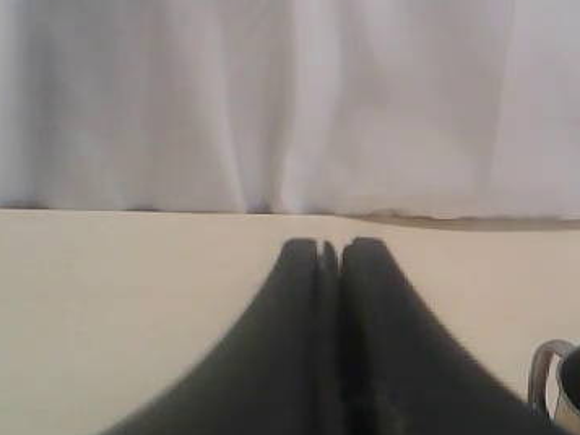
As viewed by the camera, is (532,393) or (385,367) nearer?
(385,367)

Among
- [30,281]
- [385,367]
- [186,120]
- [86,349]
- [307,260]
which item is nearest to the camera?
[385,367]

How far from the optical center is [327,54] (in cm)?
64.4

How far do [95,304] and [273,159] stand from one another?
197 millimetres

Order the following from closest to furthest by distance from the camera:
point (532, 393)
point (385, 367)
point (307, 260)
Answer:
1. point (385, 367)
2. point (307, 260)
3. point (532, 393)

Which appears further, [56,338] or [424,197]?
[424,197]

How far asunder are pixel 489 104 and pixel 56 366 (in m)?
0.391

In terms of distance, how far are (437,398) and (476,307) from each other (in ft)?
1.742

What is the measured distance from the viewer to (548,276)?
25.04 inches

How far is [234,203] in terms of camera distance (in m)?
0.706

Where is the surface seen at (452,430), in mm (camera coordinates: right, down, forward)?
(14, 18, 69)

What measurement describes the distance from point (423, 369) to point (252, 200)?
0.631 metres

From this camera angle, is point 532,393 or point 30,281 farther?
point 30,281

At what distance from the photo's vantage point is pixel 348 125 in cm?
67.6

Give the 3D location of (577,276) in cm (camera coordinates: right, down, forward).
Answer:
(23.0, 4.7, 63.8)

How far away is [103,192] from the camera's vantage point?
2.301 ft

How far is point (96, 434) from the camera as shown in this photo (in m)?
0.459

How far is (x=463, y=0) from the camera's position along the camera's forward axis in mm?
627

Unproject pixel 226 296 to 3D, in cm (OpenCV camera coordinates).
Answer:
(-4.5, 5.6, 59.0)

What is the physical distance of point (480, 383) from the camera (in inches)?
3.09

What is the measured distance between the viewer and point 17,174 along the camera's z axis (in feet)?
2.264

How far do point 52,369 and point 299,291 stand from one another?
442 millimetres

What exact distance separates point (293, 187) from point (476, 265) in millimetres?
170
